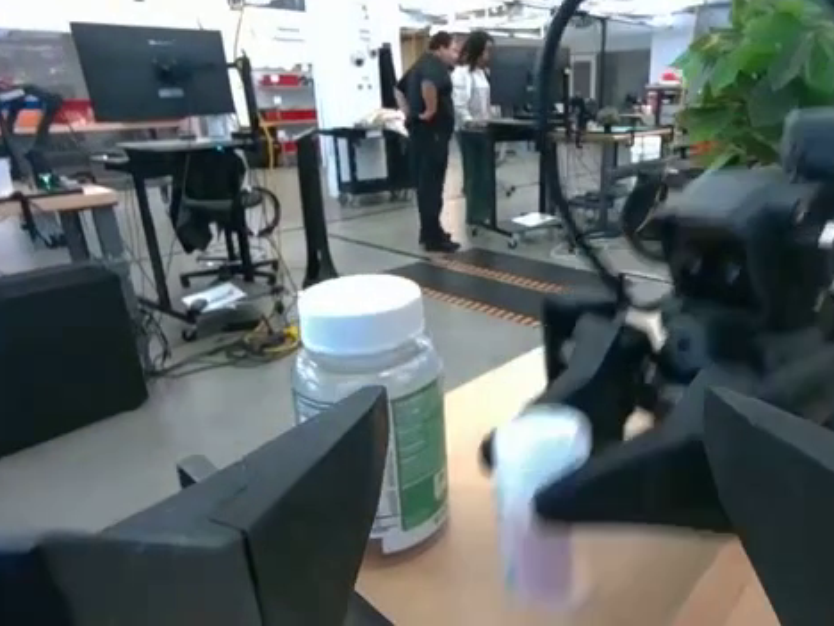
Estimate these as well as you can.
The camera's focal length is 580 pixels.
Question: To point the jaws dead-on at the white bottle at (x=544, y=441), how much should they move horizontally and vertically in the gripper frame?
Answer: Move 0.6cm right and 4.8cm down.

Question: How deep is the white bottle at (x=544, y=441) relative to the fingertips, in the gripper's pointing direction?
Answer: About 6.4cm, forward only.

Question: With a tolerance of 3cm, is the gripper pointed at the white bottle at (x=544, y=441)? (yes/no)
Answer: no

